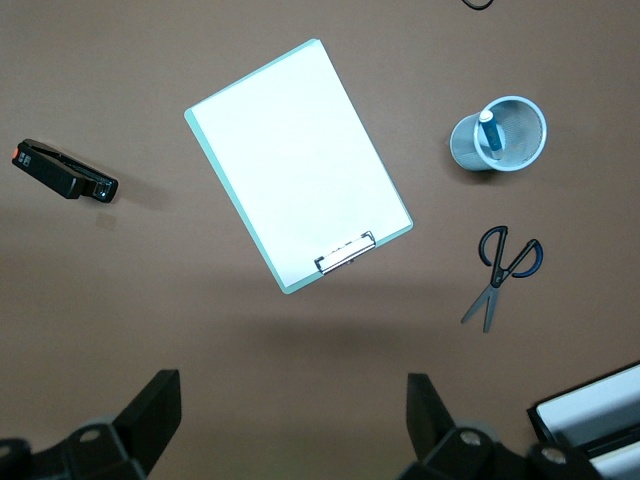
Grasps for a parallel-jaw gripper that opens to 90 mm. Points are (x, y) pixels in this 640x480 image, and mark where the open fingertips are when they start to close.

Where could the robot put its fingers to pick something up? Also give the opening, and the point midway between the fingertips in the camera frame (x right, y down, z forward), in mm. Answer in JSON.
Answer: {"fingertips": [[44, 188], [63, 152]], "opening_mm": 57, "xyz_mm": [-365, -96, 522]}

